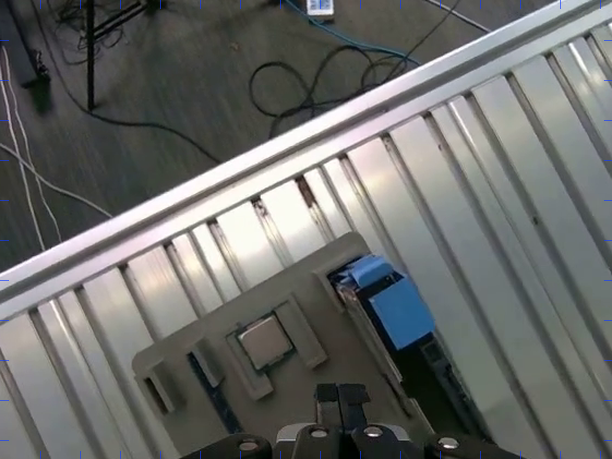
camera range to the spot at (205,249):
35.3 cm
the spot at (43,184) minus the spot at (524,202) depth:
84.8 cm
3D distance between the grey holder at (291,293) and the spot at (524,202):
20.9 cm
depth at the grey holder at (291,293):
33.7 cm
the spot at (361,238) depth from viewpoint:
34.8 cm
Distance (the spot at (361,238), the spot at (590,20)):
27.6 cm
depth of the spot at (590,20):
37.1 cm
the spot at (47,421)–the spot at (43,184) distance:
105.6 cm
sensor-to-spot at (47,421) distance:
33.8 cm
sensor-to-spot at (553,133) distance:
36.4 cm
